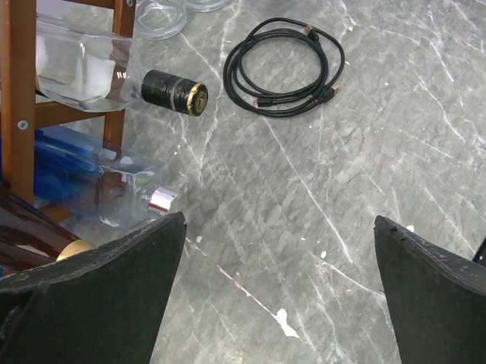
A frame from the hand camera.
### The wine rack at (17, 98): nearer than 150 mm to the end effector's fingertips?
No.

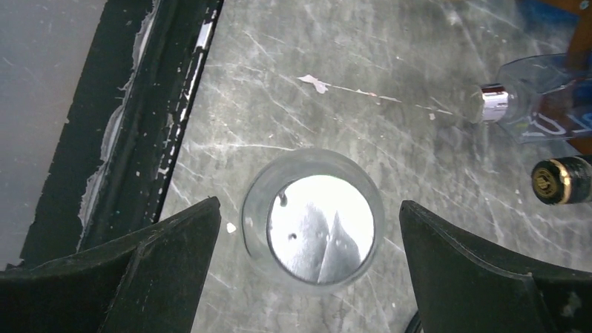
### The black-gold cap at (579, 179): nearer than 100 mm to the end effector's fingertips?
No.

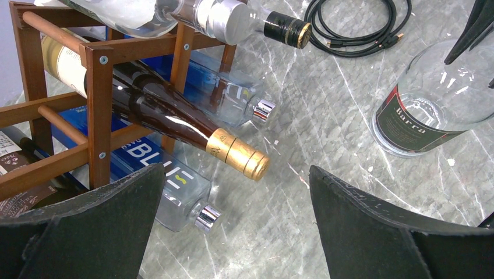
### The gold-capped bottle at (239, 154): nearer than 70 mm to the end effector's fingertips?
No.

